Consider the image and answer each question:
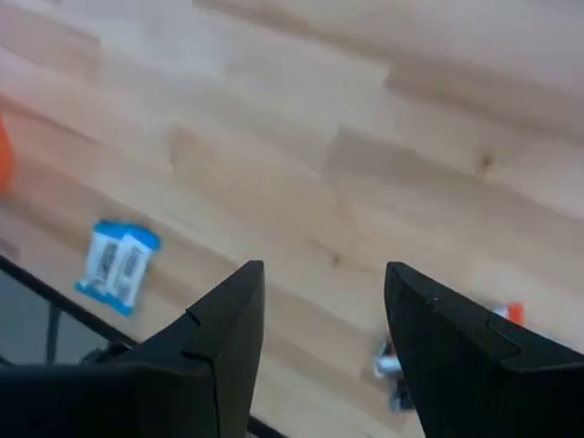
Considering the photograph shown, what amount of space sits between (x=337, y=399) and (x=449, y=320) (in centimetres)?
28.2

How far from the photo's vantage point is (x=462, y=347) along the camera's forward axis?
6.7 cm

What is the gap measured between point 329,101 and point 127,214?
0.703ft

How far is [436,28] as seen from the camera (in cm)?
22.4

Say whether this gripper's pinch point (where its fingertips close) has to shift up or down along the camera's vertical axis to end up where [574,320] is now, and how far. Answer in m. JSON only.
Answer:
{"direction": "down", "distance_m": 0.044}

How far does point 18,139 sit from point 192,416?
0.444m

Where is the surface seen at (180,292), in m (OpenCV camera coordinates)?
(-0.101, 0.067, 0.361)

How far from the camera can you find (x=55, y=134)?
1.221ft

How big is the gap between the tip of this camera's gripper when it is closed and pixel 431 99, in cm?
17.0

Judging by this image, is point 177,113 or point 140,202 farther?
point 140,202

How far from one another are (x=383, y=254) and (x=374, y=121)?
90mm

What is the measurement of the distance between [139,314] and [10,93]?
0.248 m

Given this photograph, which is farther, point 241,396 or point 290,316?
point 290,316

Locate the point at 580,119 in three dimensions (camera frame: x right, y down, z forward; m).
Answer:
(0.155, -0.053, 0.208)

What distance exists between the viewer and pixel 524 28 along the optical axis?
0.679 ft

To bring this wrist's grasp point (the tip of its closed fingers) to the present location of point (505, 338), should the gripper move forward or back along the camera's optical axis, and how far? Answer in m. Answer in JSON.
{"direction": "back", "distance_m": 0.044}

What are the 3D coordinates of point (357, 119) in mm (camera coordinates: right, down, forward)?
(42, -64, 256)

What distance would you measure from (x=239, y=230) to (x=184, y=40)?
0.148 metres

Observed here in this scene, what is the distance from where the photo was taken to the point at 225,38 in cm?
27.8

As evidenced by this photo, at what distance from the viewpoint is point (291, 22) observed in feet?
0.840

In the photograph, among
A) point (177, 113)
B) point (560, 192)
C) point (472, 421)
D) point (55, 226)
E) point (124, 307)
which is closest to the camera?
point (472, 421)

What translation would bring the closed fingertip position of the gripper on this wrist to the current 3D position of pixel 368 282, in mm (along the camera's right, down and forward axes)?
(43, 28, 175)

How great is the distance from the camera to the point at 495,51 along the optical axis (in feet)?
0.706

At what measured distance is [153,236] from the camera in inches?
13.90

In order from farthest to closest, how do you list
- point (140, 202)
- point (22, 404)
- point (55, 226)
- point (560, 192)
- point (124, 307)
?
point (55, 226) → point (124, 307) → point (140, 202) → point (560, 192) → point (22, 404)

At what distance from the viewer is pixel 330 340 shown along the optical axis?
31.0 cm

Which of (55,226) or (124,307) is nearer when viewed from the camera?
(124,307)
